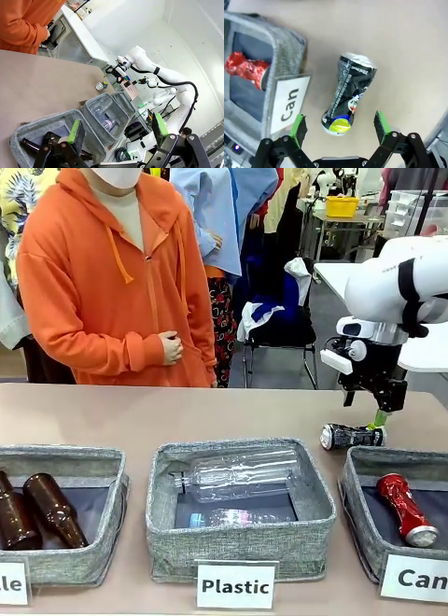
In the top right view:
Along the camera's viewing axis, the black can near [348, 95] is 7 inches out.
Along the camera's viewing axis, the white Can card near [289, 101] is 8 inches out.
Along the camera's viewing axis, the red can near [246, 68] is 8 inches out.
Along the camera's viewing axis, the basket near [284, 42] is 6 inches out.
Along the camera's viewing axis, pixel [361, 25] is 7 inches out.
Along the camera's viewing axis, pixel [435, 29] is 7 inches out.
